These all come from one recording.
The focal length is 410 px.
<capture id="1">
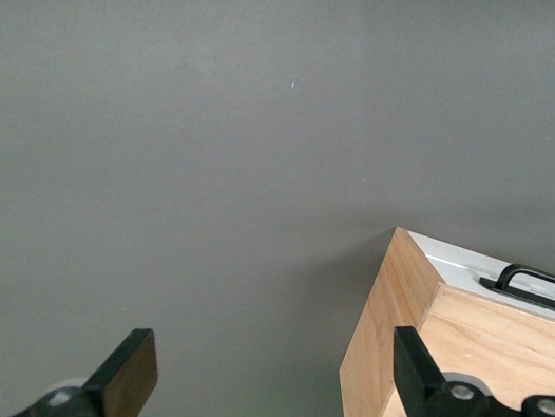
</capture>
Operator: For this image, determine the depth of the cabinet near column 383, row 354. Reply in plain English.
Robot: From the viewpoint of this photo, the cabinet near column 383, row 354 is 48.2 cm away.
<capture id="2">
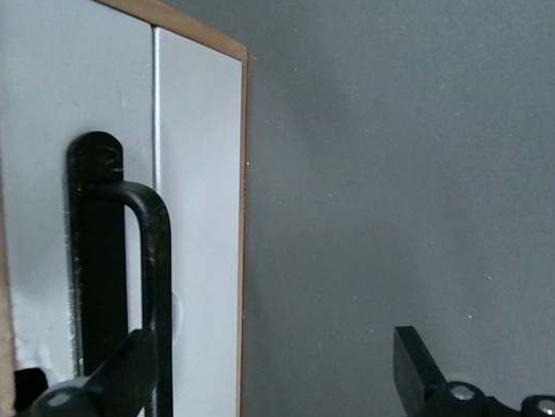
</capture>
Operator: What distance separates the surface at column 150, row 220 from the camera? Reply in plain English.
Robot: The distance between the lens and the surface at column 150, row 220 is 16.5 cm.
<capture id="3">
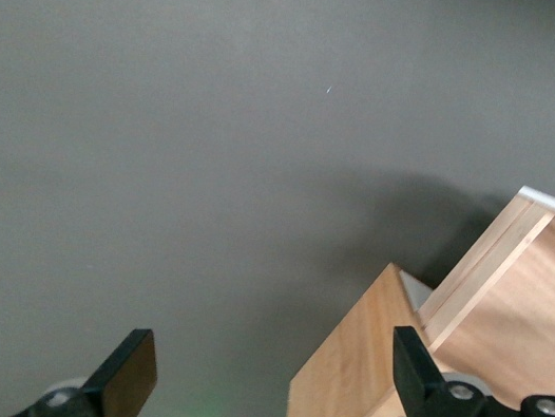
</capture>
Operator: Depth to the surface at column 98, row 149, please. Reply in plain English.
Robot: The range from the camera to the surface at column 98, row 149 is 56.5 cm.
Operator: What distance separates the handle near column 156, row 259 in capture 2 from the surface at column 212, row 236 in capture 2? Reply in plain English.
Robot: Taking depth into account, the handle near column 156, row 259 in capture 2 and the surface at column 212, row 236 in capture 2 are 11.5 cm apart.
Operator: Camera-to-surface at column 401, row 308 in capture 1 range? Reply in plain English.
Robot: The surface at column 401, row 308 in capture 1 has a depth from the camera of 47.1 cm.
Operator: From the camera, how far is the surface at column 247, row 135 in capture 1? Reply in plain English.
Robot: The surface at column 247, row 135 in capture 1 is at a depth of 58.1 cm.
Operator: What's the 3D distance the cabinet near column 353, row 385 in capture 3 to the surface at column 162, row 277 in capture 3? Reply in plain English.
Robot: The direct distance between the cabinet near column 353, row 385 in capture 3 and the surface at column 162, row 277 in capture 3 works out to 31.3 cm.
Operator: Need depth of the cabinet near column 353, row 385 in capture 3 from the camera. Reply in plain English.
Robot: The cabinet near column 353, row 385 in capture 3 is at a depth of 47.0 cm.
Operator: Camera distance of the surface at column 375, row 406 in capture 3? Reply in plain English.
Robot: From the lens, the surface at column 375, row 406 in capture 3 is about 40.4 cm away.
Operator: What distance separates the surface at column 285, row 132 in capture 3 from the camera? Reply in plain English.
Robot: In camera coordinates, the surface at column 285, row 132 in capture 3 has a depth of 53.0 cm.
